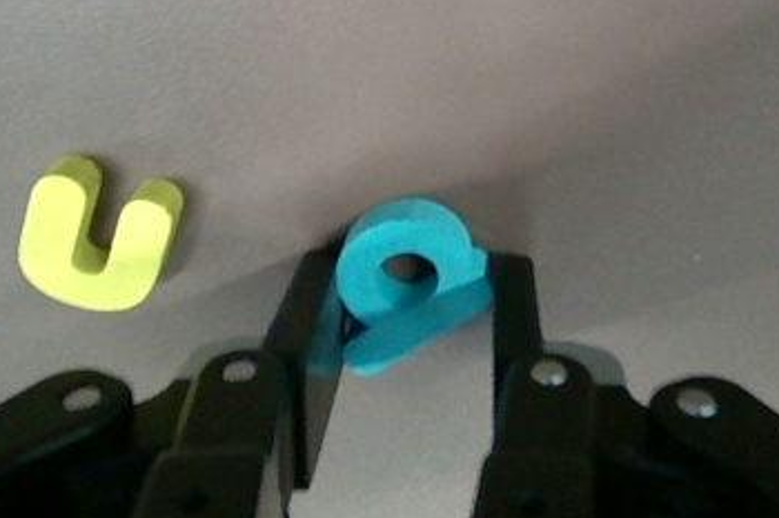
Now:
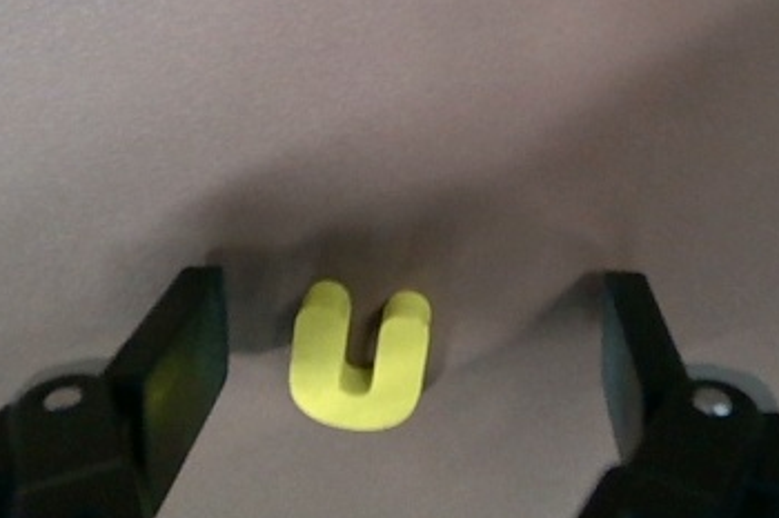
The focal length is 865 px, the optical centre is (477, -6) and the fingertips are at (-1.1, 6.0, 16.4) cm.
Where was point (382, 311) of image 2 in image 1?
[132, 194]
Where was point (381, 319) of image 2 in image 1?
[128, 201]
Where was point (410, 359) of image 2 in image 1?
[149, 244]
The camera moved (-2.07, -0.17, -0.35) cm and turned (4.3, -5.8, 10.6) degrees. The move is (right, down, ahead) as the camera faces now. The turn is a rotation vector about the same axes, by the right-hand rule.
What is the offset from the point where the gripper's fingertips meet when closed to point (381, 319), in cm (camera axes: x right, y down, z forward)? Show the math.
Match in image 1: (128, 201)
Lens distortion: small
Without the rotation = (128, 201) rotated by (-4.3, 5.8, -10.6) degrees = (268, 315)
Parallax in x = 268 - 381 = -113 px
Pixels from centre = 268 - 477 = -209 px
Depth = (focal length * move right - pixels from centre * move ahead) / parallax = (865 * (-2.07) - (-209) * (-0.35)) / (-113) = (-1790.55 - 73.15) / (-113) = -1863.7 / (-113) = 16.5 cm
Right of the camera = (x - centre x) * depth / focal length = (381 - 477) * 16.5 / 865 = -1.8 cm
Down from the camera = (y - centre y) * depth / focal length = (319 - (-6)) * 16.5 / 865 = 6.2 cm
Offset = (right, down, depth) - fingertips = (-1.8, 6.2, 16.5) - (-1.1, 6.0, 16.4) = (-0.7, 0.2, 0.1) cm
Between the fingers? yes
